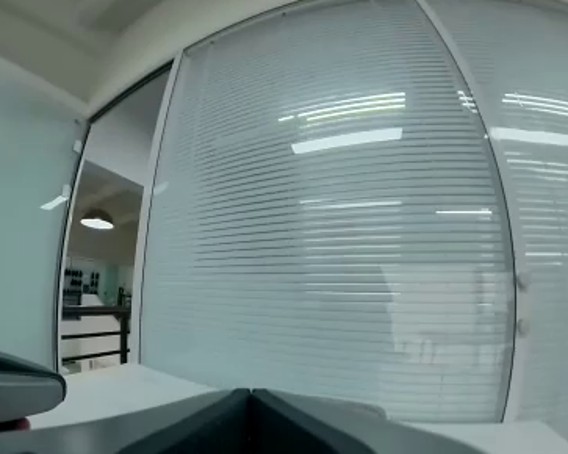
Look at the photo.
The spot at pixel 248,132 nearer to the lens than the spot at pixel 432,268?
No.
The spot at pixel 291,85 nearer to the lens than the spot at pixel 118,75?
Yes.
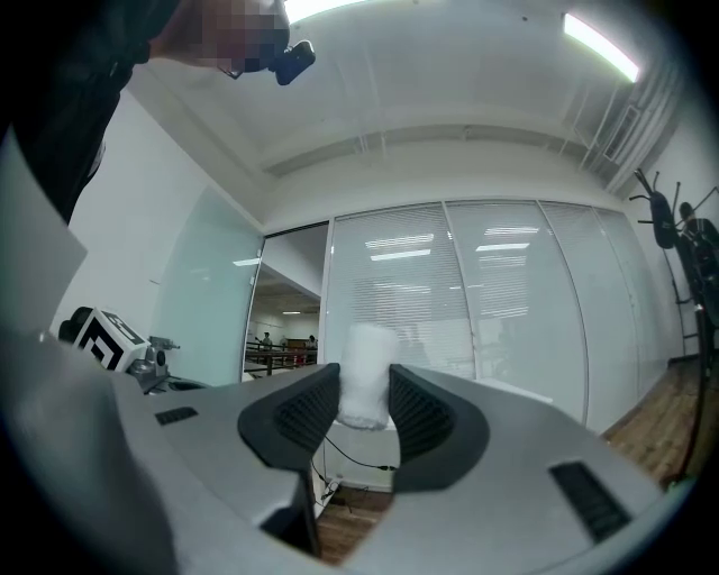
The spot at pixel 357,192 nearer to the lens than the spot at pixel 422,332?
No.
The spot at pixel 229,380 nearer to the lens than the spot at pixel 296,161?
Yes.
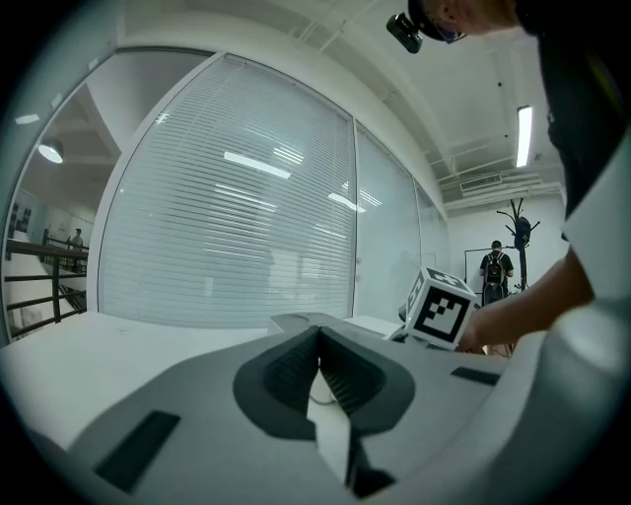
The spot at pixel 193,316 nearer to the lens than the spot at pixel 321,229?
Yes.
The spot at pixel 233,285 nearer to the lens than the spot at pixel 324,146?
Yes.
